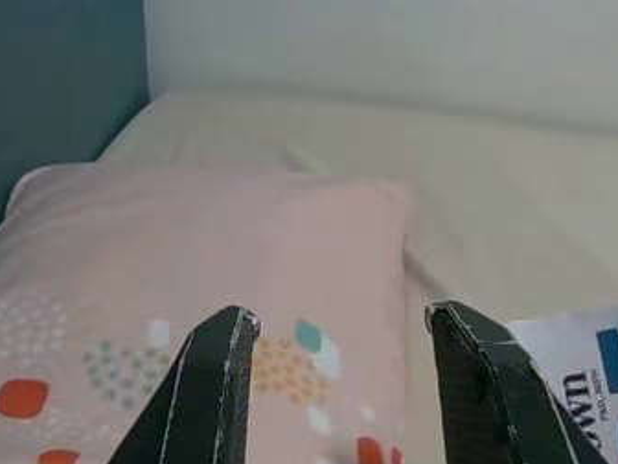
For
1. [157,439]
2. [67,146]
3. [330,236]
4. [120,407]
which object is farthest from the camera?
[67,146]

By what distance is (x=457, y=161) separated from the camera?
2.995ft

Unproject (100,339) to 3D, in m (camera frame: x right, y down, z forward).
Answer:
(-0.131, 0.067, 0.474)

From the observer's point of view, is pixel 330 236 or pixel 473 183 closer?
pixel 330 236

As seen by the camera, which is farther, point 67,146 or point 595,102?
point 595,102

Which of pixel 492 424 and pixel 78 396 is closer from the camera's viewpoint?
pixel 492 424

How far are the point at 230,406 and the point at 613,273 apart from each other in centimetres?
75.7

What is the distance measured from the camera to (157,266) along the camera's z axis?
545 millimetres

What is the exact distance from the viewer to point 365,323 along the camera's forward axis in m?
0.567

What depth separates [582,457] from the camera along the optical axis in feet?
0.260

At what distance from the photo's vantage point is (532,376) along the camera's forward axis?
8.9cm

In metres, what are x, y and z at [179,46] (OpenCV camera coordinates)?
(-0.178, -0.252, 1.016)

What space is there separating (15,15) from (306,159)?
363 millimetres

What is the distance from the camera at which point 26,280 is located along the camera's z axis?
0.521 meters

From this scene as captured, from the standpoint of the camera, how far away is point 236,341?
9.9 cm

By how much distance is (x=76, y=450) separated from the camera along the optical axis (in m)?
0.402

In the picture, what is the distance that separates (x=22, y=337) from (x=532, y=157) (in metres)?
0.666

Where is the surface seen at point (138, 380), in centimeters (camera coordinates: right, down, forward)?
(-10.2, 8.8, 45.0)

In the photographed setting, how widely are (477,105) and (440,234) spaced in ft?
0.925

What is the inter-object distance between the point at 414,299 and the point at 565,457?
0.650 m

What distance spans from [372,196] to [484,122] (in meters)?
0.341

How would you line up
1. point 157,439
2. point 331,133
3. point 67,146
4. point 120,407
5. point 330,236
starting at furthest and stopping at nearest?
point 331,133 > point 67,146 > point 330,236 > point 120,407 > point 157,439

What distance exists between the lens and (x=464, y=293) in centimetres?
73.4
